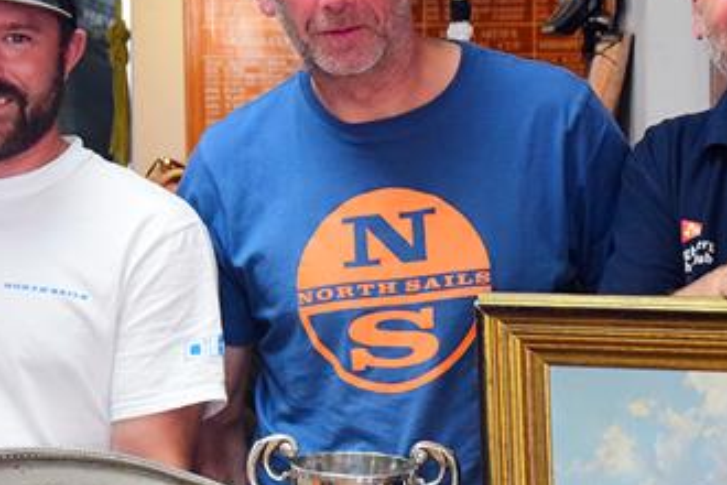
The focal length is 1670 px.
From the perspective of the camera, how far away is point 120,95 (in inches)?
203

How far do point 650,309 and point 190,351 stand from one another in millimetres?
565

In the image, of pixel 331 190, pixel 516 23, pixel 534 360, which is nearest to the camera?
pixel 534 360

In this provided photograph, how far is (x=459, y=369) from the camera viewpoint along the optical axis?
1.91m

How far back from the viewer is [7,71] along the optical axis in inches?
73.4

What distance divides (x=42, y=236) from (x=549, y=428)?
0.63 meters

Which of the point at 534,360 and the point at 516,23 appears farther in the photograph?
the point at 516,23

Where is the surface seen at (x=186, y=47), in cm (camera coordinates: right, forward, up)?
(-62, 599, 68)

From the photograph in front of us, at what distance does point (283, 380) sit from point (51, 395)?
0.28m

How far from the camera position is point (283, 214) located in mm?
1967

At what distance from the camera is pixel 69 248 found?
1.86m

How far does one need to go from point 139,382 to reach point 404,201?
363 millimetres

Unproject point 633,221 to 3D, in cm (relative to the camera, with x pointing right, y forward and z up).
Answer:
(29, 179, 2)

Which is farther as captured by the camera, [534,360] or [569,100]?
[569,100]

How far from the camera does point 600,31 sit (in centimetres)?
366

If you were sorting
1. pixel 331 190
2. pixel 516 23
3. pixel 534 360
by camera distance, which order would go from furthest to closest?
pixel 516 23 → pixel 331 190 → pixel 534 360

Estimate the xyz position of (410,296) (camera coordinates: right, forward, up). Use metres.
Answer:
(0.05, 1.90, -0.06)

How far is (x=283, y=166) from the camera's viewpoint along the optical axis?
6.54 ft

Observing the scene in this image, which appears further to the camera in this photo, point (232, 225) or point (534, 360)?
point (232, 225)

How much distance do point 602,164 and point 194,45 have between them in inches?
162

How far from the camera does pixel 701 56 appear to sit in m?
3.19

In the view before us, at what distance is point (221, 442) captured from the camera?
212 centimetres

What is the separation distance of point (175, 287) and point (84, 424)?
0.18 metres
